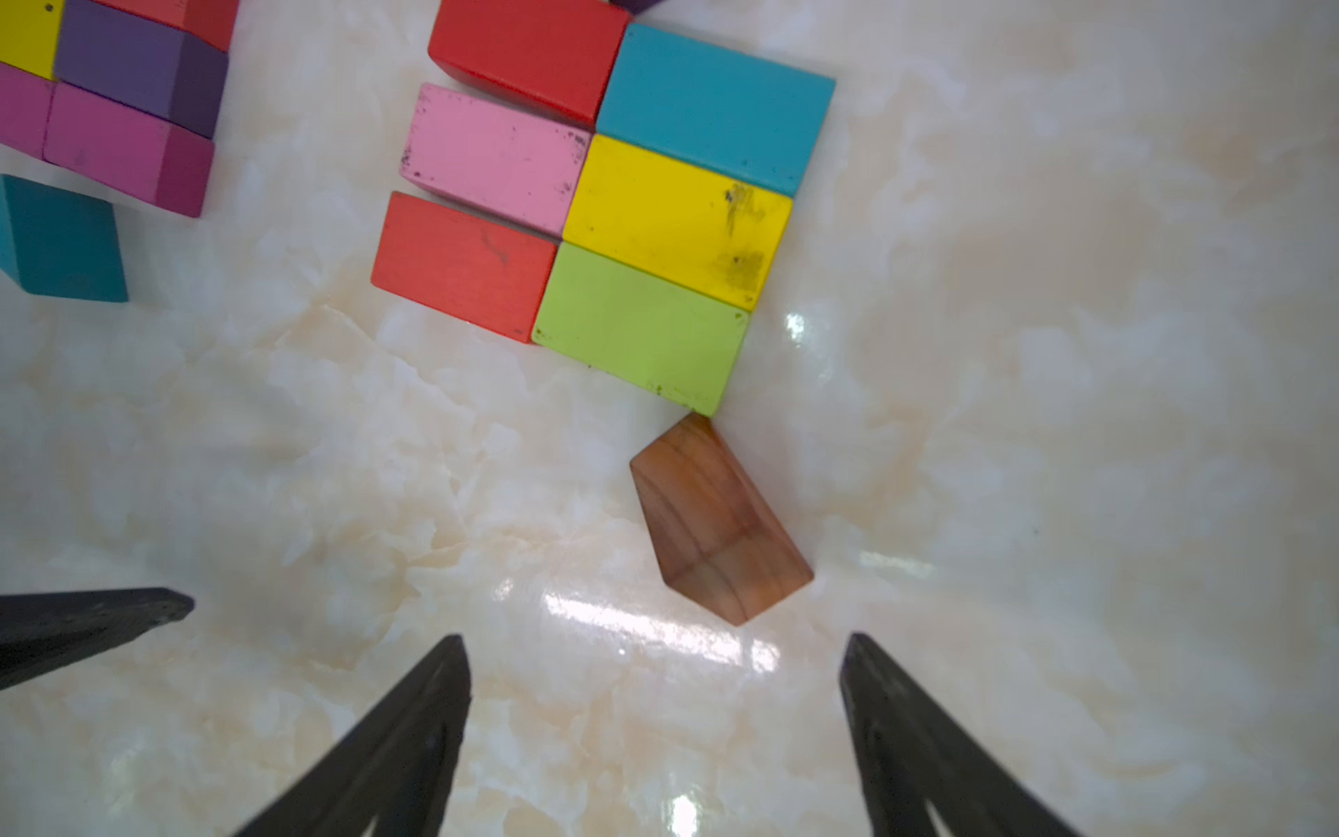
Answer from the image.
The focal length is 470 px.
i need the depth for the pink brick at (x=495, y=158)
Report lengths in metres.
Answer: 0.142 metres
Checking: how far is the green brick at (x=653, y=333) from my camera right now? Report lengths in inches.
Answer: 5.3 inches
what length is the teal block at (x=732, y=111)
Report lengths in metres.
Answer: 0.060 metres
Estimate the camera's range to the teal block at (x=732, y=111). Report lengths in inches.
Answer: 5.0 inches
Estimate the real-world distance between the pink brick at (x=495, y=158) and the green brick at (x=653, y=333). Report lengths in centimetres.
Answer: 7.0 centimetres
